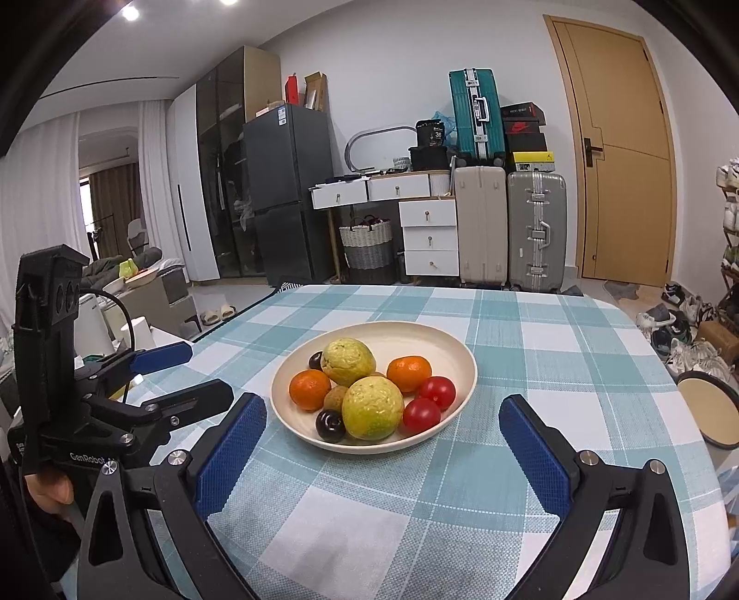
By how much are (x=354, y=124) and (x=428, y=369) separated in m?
2.309

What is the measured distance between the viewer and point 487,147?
52.18 inches

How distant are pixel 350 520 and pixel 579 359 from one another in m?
0.286

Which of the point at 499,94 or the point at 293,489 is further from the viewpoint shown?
the point at 499,94

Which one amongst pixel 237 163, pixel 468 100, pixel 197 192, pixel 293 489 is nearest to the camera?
pixel 293 489

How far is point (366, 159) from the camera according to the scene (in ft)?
6.391

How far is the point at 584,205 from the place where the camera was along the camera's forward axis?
1557 mm

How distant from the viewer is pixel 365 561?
0.399ft

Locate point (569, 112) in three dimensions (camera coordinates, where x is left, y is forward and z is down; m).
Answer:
(-1.335, 1.275, -1.479)

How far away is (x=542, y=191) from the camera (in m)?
1.250

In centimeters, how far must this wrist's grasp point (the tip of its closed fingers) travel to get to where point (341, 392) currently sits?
11.3

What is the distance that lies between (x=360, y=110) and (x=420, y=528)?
245.5 cm

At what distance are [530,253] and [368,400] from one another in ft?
5.122

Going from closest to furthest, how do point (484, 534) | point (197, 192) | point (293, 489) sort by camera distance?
point (484, 534) < point (293, 489) < point (197, 192)

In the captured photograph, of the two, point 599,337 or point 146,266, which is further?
point 146,266

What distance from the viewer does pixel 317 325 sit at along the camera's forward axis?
16.93 inches

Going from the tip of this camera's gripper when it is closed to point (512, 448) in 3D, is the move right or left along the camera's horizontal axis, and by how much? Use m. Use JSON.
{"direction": "right", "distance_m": 0.048}

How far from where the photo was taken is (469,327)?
1.220ft

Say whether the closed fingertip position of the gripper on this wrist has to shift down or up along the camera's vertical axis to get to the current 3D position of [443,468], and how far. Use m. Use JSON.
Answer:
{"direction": "down", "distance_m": 0.071}

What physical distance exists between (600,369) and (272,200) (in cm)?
225.6

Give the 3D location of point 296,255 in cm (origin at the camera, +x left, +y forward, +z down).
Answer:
(66.3, 207.9, -49.0)

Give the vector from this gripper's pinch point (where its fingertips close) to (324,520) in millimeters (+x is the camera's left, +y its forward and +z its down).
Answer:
(40, 21, 97)

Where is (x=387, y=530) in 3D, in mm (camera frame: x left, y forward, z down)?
(-3, 141, 132)

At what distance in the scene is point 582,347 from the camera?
0.933ft

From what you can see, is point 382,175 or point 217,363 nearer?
point 217,363

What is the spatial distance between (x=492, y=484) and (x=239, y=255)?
2.853 m

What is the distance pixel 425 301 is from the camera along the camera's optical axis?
0.472 m
